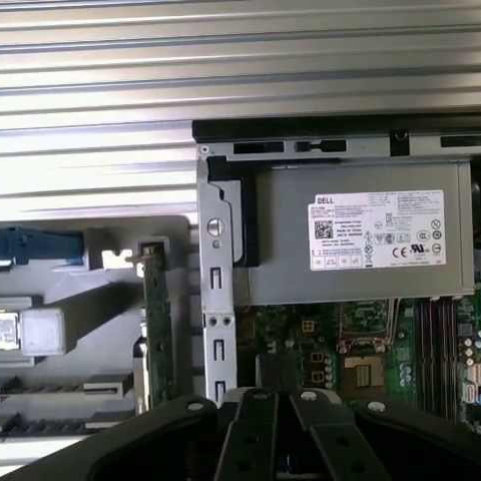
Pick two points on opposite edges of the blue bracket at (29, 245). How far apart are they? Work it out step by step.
Real size ≈ 2.0 cm
Edge pixels: (29, 228), (29, 260)
Size in the image = 260 - 228 = 32 px
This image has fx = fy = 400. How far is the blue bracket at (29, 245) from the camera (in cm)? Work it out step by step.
Depth = focal length × real size / size in the image = 400 × 2.0 / 32 = 25.0 cm
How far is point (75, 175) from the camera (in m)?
0.378
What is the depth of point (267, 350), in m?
0.365
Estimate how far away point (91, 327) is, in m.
0.297
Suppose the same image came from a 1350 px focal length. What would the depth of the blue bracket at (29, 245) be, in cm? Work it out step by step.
Depth = focal length × real size / size in the image = 1350 × 2.0 / 32 = 84.4 cm
